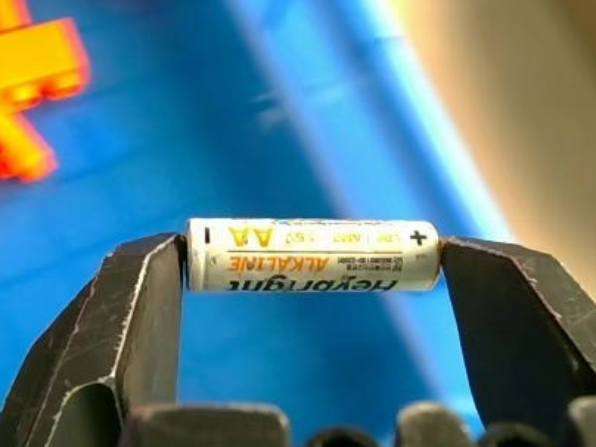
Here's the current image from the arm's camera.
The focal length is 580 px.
To pick up the battery, how wide is it across? -> about 0.013 m
From this vantage point, how far off is the battery? -> about 0.105 m
Determine the length of the battery. -> about 0.046 m
